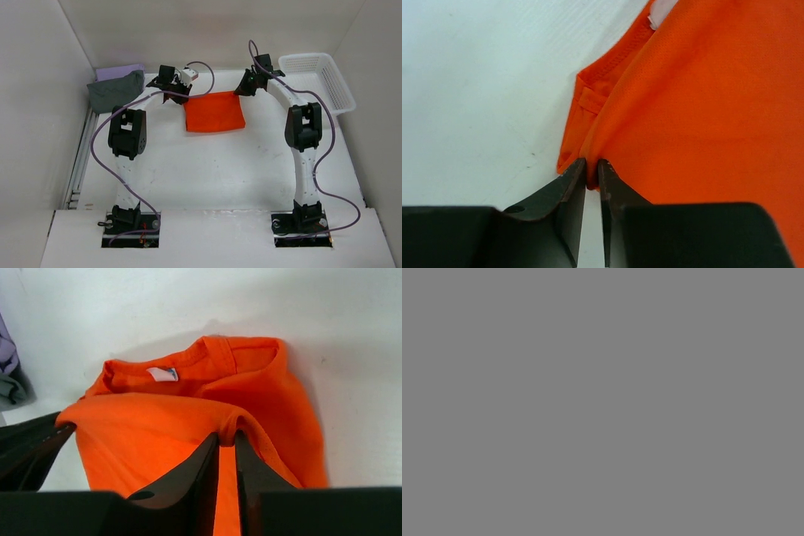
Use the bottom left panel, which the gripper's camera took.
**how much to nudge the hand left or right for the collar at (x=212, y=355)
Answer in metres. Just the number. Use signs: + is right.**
-0.012

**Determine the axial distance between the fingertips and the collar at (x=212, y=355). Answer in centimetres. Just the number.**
7.6

